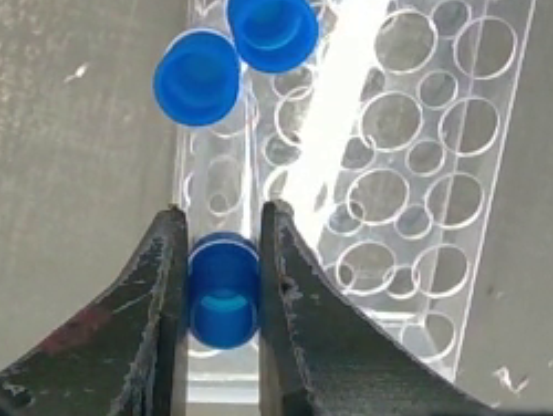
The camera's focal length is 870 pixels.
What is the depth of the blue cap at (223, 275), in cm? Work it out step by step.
True size ~ 1.7 cm
Opposite edges: (223, 233), (223, 348)
Size in pixels = 348 - 233 = 115 px
Depth = focal length * true size / size in pixels = 870 * 1.7 / 115 = 12.9 cm
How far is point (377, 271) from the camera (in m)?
0.25
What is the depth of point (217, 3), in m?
0.21
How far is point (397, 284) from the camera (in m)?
0.25
